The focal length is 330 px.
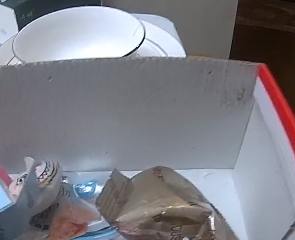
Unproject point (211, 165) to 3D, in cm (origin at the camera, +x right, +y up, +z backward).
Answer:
(5.4, -3.8, -28.0)

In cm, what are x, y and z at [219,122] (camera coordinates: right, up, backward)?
(5.4, -0.1, -25.0)

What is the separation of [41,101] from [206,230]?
140 mm

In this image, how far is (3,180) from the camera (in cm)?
16.7

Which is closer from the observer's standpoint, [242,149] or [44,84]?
[44,84]

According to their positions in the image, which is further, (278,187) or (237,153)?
(237,153)

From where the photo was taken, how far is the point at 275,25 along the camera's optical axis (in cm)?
232.4

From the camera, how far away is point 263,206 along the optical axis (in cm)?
21.0

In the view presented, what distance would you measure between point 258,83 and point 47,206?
0.161 meters

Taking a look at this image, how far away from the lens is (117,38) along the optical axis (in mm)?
302

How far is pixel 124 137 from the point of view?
0.256 m

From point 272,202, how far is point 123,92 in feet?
0.399

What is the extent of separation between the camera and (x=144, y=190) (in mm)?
199

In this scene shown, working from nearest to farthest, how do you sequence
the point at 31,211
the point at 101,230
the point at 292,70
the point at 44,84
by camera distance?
the point at 31,211, the point at 101,230, the point at 44,84, the point at 292,70

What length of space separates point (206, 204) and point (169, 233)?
0.030 meters

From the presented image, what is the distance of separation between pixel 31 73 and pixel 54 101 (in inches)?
1.05

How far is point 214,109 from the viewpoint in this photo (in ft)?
0.793

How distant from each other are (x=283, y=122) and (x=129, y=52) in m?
0.131

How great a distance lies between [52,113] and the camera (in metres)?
0.236

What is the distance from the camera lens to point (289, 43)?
215.4cm

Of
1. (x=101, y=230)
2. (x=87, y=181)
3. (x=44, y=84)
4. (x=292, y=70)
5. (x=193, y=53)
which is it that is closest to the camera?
(x=101, y=230)

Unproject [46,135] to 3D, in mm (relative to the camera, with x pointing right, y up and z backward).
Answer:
(-77, -11, -248)

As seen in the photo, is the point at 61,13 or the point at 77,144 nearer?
the point at 77,144
